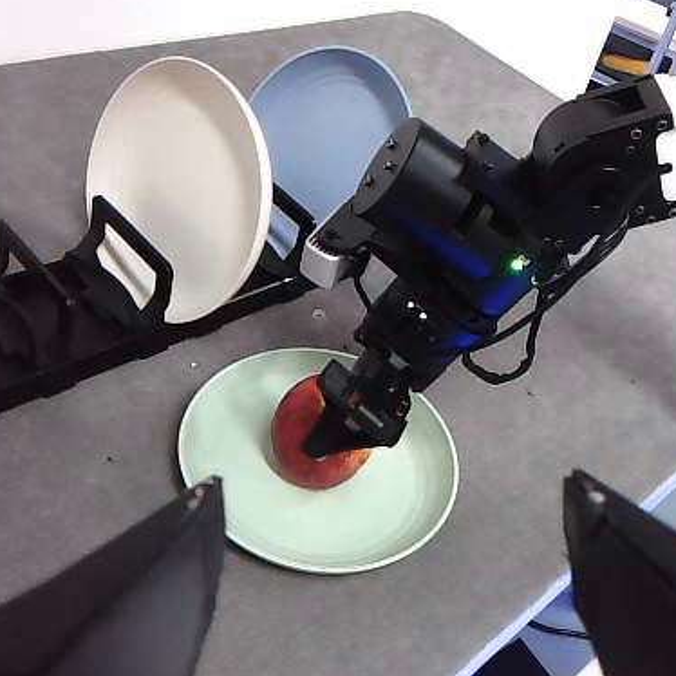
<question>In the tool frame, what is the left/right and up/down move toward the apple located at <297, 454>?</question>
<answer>left: 6.8 cm, then down: 20.0 cm</answer>
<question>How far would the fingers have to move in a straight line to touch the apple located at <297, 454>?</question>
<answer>43.6 cm</answer>
